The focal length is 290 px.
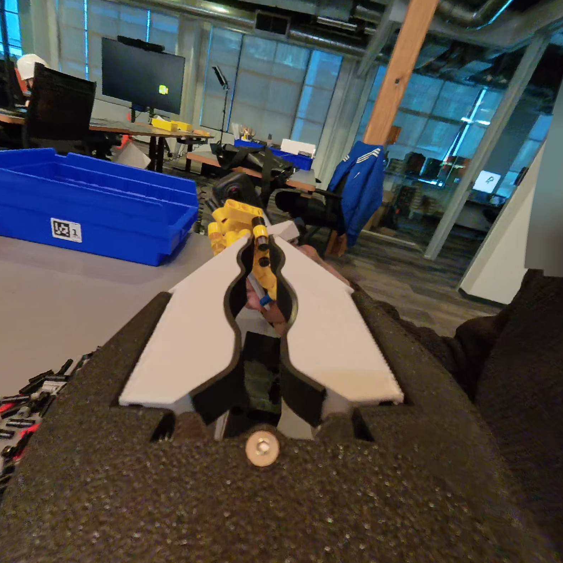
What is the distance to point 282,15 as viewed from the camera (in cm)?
471.7

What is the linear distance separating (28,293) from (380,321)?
0.381 meters

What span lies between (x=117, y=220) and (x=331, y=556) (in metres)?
0.432

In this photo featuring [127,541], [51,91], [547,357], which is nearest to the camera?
[127,541]

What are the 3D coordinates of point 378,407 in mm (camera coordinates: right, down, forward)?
(21, 27, 66)

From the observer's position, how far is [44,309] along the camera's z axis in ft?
0.964

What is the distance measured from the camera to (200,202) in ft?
7.673

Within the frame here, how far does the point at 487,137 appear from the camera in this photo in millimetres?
3188

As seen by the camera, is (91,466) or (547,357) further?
(547,357)

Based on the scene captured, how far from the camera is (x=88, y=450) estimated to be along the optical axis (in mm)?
55

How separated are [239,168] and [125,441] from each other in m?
1.667

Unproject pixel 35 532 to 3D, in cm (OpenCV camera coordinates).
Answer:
(-3.7, 3.7, 4.3)

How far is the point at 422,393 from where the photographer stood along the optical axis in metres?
0.069

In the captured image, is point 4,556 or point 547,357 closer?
point 4,556

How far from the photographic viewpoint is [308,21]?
4753 millimetres

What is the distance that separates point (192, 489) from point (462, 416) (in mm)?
56

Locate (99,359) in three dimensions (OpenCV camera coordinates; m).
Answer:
(-0.046, 0.019, 0.071)

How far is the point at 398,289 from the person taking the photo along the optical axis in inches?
103.18

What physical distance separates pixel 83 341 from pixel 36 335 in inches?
1.67

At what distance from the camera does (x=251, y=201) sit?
1.050ft

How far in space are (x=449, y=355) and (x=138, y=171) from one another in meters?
0.598

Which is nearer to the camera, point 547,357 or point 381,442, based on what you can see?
point 381,442

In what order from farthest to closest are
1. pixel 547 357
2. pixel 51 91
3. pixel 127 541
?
pixel 51 91
pixel 547 357
pixel 127 541
